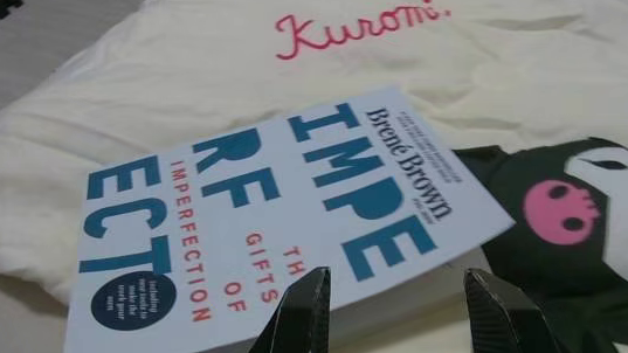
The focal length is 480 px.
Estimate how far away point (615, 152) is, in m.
0.288
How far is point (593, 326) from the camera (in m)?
0.233
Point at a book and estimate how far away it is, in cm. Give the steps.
Position in the image: (264, 214)
Edges: (75, 284), (466, 167)
Size in pixels = √((466 - 75)² + (284 - 167)²) = 408 px
Real size ≈ 19.1 cm
Distance = focal length · real size / size in pixels = 480 · 19.1 / 408 = 22.5 cm
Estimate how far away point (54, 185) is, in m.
0.275
